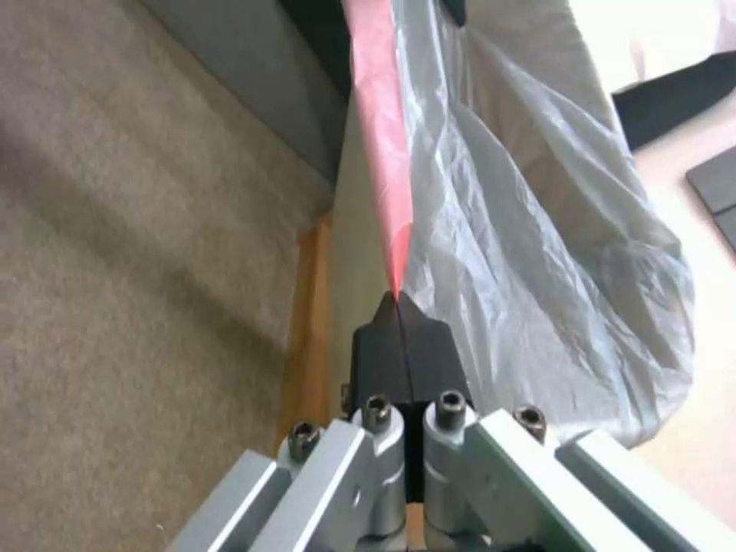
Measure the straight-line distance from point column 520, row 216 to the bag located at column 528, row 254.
0.7 in
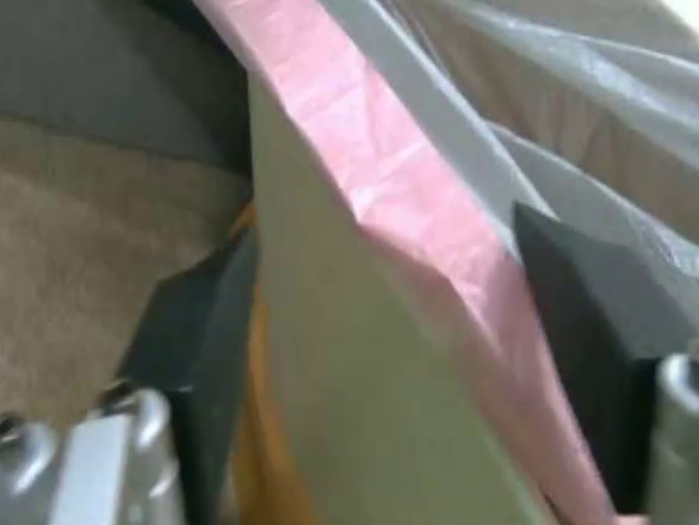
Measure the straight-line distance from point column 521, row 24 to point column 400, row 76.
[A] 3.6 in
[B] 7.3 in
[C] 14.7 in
A
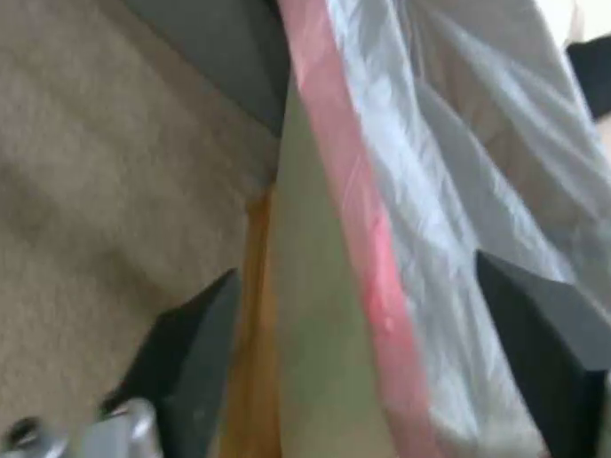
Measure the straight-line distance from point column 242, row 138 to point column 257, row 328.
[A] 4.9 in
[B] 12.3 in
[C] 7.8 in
B
